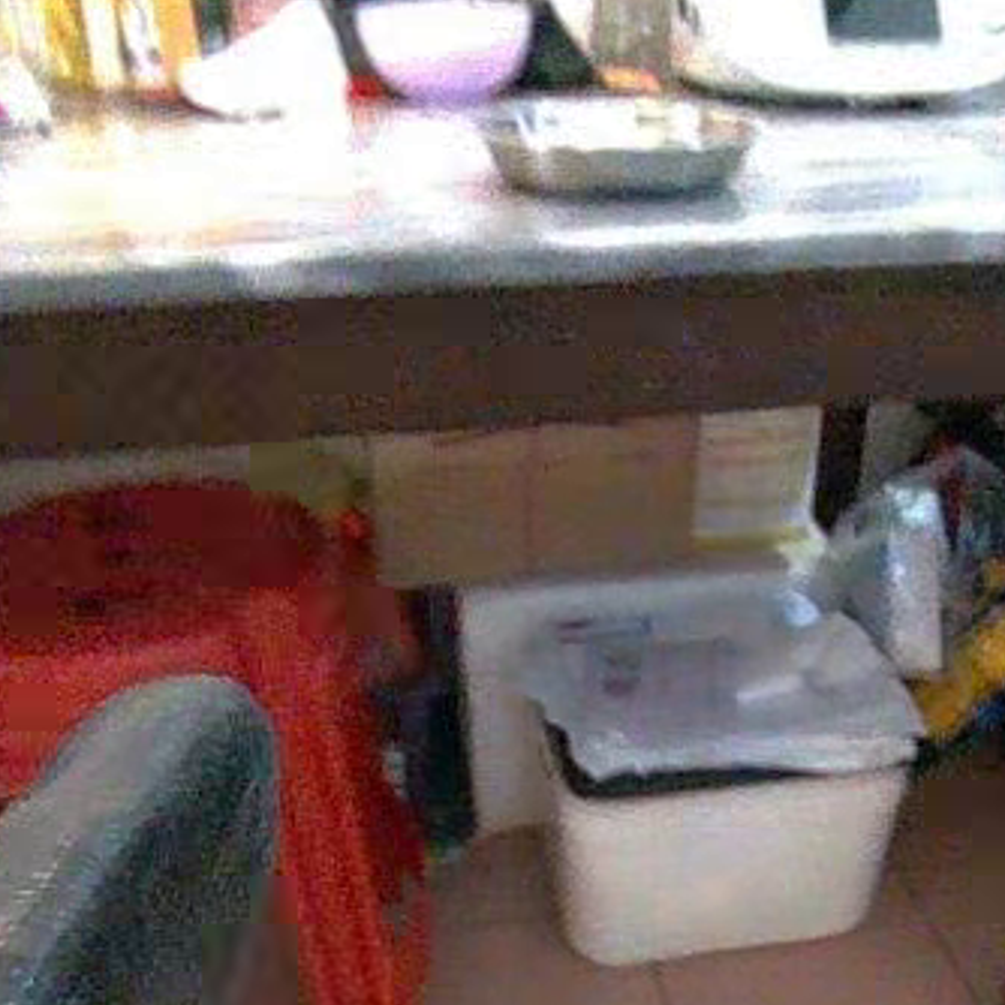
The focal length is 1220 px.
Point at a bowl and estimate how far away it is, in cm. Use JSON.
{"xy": [449, 52], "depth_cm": 93.6}
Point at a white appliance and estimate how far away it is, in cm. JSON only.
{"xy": [762, 28], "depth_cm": 90.3}
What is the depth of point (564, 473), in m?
1.136
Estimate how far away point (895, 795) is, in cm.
109.1
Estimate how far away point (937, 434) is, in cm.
140.9
